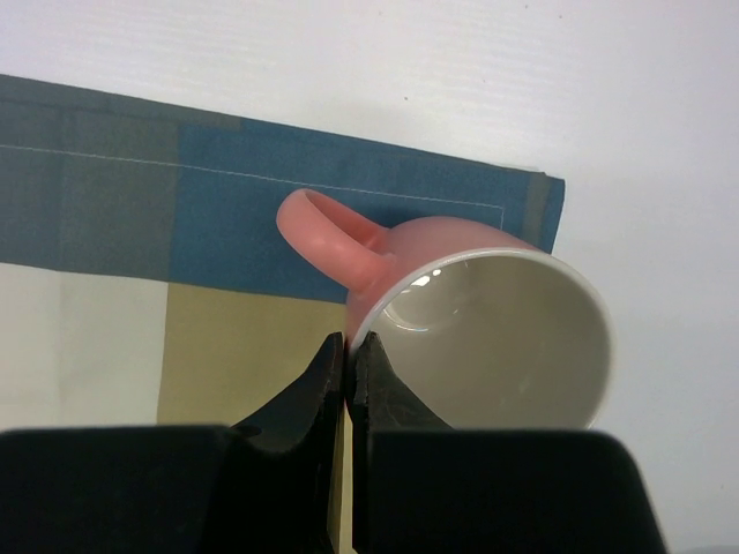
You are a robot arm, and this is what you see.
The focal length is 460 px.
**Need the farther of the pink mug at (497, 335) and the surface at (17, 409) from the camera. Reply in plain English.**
Of the pink mug at (497, 335) and the surface at (17, 409), the more remote from the camera is the surface at (17, 409).

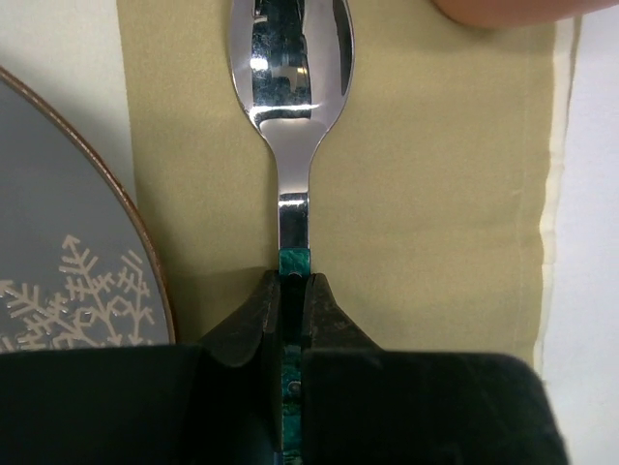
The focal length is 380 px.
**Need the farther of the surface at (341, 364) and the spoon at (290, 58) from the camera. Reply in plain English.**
Of the surface at (341, 364) and the spoon at (290, 58), the more remote from the camera is the spoon at (290, 58).

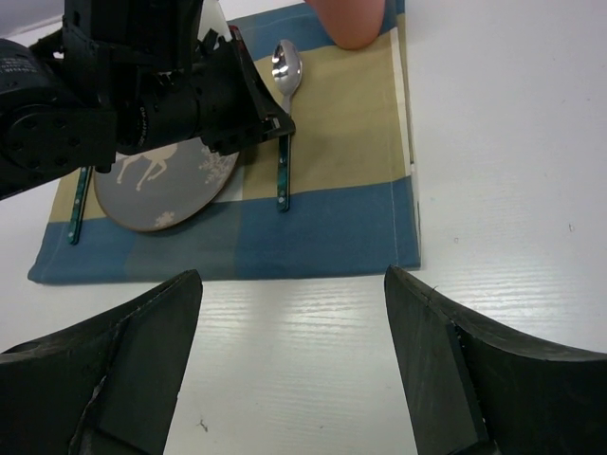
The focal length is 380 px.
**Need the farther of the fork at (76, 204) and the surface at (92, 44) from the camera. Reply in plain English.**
Of the fork at (76, 204) and the surface at (92, 44), the more remote from the camera is the fork at (76, 204).

